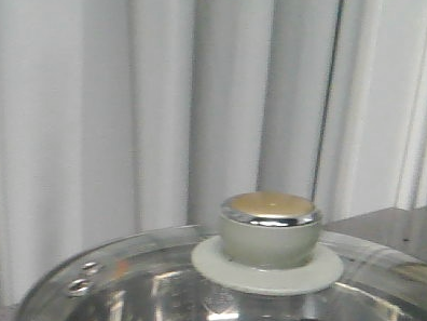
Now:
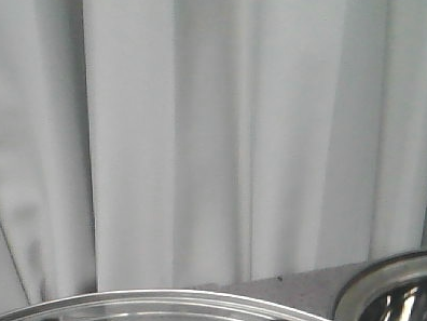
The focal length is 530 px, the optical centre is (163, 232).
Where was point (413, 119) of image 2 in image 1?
[163, 131]
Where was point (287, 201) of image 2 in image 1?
[43, 213]
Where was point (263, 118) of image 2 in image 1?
[7, 122]
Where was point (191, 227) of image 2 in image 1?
out of view
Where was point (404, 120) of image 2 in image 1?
[155, 132]
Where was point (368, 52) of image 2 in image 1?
[109, 58]
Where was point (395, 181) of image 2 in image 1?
[153, 192]
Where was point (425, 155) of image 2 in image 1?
[178, 166]
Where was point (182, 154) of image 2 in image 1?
out of view
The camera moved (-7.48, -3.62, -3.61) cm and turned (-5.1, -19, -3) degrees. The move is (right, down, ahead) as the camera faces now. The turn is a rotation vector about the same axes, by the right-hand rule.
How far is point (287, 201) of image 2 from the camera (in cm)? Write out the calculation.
Match in image 1: (43, 213)
Lens distortion: small
Corrected for the turn = (43, 213) rotated by (5.1, 19, 3) degrees = (223, 164)
Parallax in x = 223 - 287 = -64 px
Pixels from centre = 223 - 163 = 60 px
Depth = (focal length * move right - pixels from centre * move ahead) / parallax = (530 * (-7.48) - 60 * (-3.61)) / (-64) = (-3964.4 - (-216.6)) / (-64) = -3747.8 / (-64) = 58.6 cm
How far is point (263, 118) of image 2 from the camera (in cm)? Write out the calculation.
Match in image 1: (7, 122)
Lens distortion: small
Corrected for the turn = (7, 122) rotated by (5.1, 19, 3) degrees = (193, 73)
Parallax in x = 193 - 263 = -70 px
Pixels from centre = 193 - 163 = 30 px
Depth = (focal length * move right - pixels from centre * move ahead) / parallax = (530 * (-7.48) - 30 * (-3.61)) / (-70) = (-3964.4 - (-108.3)) / (-70) = -3856.1 / (-70) = 55.1 cm
